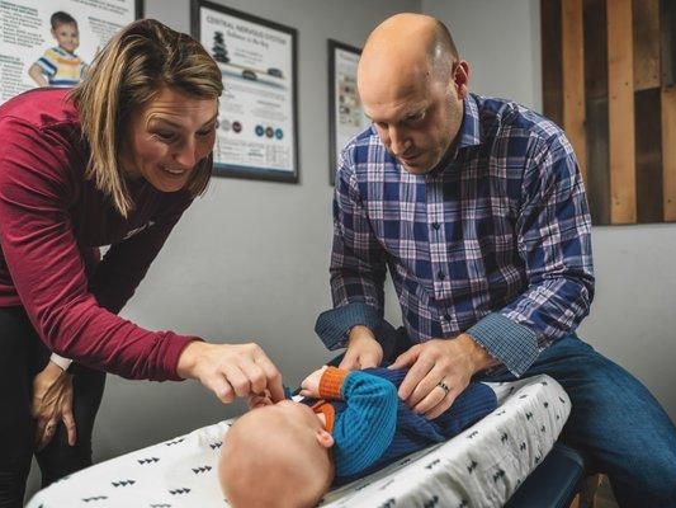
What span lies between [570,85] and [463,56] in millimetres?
572

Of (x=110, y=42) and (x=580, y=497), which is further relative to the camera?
(x=580, y=497)

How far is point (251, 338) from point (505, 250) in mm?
1172

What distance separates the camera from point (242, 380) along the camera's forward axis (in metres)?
0.89

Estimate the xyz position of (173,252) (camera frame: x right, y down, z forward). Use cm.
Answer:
(-59, -1, 198)

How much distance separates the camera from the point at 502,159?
4.48ft

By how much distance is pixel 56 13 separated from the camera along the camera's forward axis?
171cm

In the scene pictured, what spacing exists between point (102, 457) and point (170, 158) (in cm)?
120

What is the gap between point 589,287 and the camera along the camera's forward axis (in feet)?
4.29

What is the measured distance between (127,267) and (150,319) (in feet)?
2.11

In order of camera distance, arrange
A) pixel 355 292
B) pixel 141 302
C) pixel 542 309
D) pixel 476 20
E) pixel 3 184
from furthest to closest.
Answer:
pixel 476 20 → pixel 141 302 → pixel 355 292 → pixel 542 309 → pixel 3 184

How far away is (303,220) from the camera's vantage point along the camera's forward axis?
7.91ft

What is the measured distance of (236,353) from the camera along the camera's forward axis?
916 millimetres

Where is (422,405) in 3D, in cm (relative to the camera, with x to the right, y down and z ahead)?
(16, 28, 104)

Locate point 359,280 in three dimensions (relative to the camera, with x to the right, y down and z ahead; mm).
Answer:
(62, 75, 1611)

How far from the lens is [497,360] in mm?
1184

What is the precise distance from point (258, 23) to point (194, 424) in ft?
5.12

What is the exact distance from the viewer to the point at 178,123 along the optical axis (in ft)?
3.46

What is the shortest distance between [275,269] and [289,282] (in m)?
0.09

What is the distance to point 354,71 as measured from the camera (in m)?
2.61

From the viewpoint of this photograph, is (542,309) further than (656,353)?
No

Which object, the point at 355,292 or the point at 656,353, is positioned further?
the point at 656,353

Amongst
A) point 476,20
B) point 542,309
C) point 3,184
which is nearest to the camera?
point 3,184
